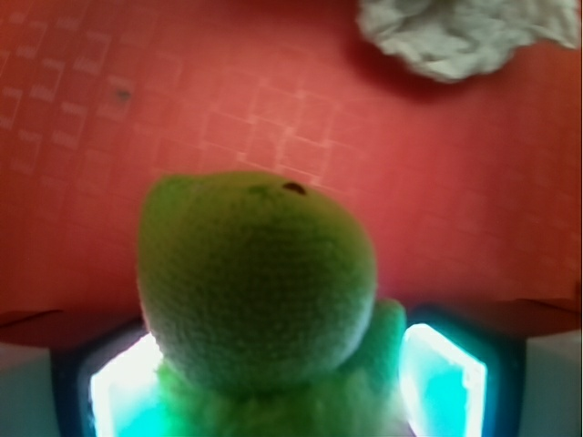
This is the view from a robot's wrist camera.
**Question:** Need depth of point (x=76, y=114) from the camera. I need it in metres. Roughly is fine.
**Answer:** It's about 0.07 m away.

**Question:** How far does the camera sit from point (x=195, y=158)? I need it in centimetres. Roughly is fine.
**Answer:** Looks like 7 cm.

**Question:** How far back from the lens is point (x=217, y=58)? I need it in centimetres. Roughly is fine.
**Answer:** Point (x=217, y=58) sits about 7 cm away.

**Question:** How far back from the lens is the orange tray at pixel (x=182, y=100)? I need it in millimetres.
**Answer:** 73 mm, roughly.

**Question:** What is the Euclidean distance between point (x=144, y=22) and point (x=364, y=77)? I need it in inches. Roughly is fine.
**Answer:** roughly 2 in

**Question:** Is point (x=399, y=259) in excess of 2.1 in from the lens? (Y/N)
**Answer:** Y

